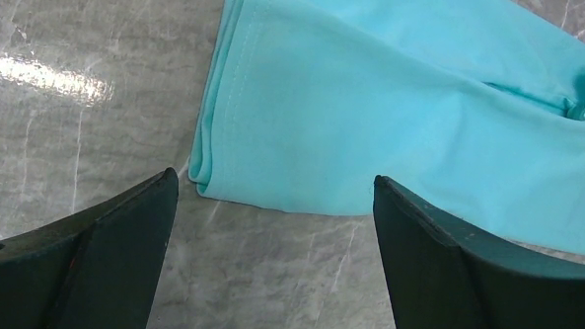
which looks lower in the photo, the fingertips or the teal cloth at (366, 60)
the fingertips

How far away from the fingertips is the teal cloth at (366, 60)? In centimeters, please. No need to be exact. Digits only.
16

